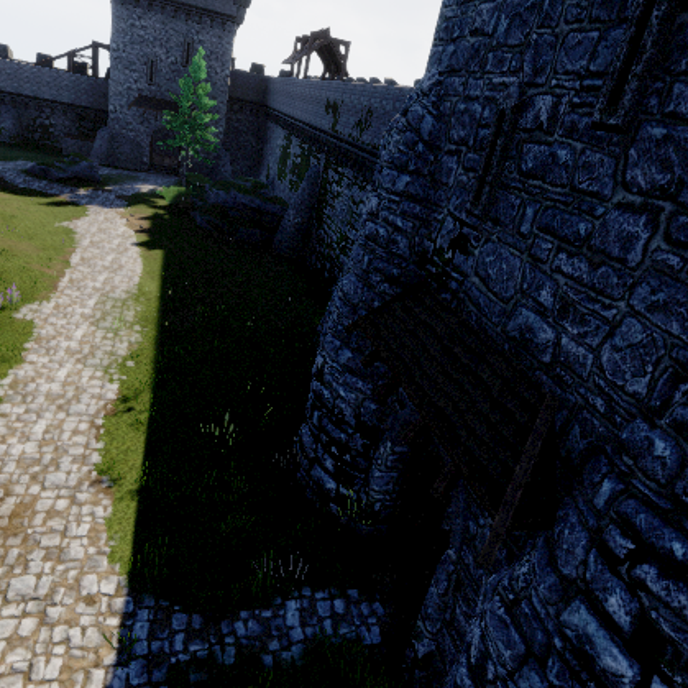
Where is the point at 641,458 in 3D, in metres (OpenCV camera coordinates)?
(3.03, 1.15, 5.39)

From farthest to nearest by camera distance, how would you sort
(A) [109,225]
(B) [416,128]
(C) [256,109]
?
(C) [256,109], (A) [109,225], (B) [416,128]

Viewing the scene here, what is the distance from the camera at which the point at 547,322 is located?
23.5 ft

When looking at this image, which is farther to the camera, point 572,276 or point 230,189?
point 230,189

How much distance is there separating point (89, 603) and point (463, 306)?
8.49 meters

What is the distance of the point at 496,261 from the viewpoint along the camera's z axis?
27.3 feet

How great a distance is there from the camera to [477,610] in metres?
7.90

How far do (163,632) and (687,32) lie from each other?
11.7 m

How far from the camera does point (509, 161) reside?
8.13 meters

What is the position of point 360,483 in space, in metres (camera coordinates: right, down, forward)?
(0.40, 3.24, 12.59)

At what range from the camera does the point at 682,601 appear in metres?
4.78

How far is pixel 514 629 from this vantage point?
21.2ft

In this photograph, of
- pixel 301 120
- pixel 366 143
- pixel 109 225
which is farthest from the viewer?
pixel 301 120

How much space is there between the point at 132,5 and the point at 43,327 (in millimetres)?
37344

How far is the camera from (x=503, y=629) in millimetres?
6647

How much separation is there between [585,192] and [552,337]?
1.92 meters

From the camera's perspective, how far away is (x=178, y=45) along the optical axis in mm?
44194

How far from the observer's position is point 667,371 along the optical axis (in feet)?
17.8

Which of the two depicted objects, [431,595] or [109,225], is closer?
[431,595]

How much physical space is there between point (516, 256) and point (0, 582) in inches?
411

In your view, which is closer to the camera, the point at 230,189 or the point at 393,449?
the point at 393,449

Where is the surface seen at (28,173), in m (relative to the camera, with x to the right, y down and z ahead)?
(-21.60, -11.85, 35.65)

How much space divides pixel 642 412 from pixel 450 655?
571 centimetres
